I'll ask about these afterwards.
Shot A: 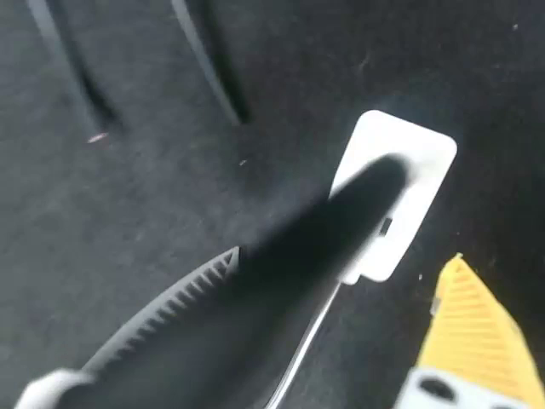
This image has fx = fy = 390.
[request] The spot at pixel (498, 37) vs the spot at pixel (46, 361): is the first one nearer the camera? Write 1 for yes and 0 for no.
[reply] 1
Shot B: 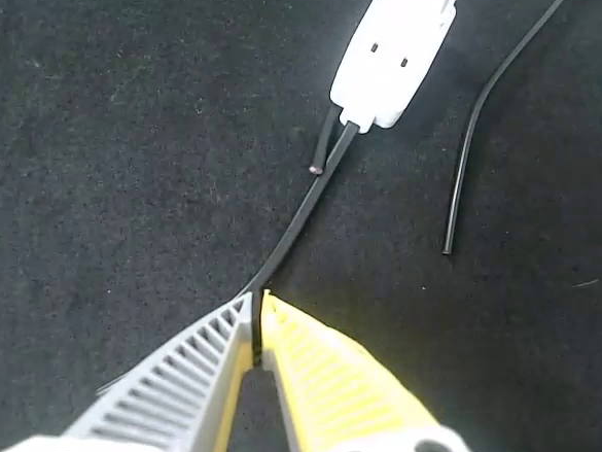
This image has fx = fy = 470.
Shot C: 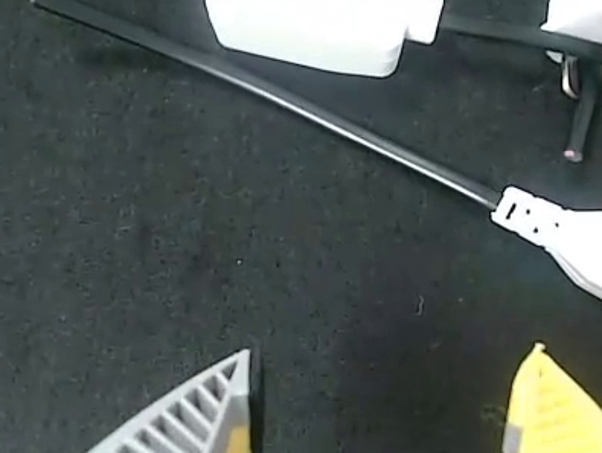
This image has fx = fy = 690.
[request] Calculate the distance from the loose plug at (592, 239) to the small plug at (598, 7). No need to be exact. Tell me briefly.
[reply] Looks like 56 millimeters.
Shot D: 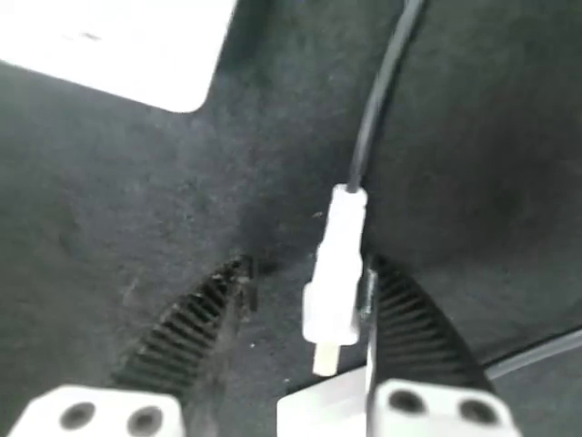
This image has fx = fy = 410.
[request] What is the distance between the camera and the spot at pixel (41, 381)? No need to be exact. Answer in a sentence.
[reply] It's 152 millimeters away.
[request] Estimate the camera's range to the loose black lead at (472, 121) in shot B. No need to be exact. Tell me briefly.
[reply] Looks like 180 millimeters.
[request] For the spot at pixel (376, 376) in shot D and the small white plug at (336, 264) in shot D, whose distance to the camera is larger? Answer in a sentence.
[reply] The small white plug at (336, 264) in shot D lies farther out.
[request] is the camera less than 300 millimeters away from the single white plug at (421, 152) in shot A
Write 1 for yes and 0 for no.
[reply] 1
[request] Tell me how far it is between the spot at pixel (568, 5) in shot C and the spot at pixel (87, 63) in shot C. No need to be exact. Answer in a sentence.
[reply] It's about 125 millimeters.
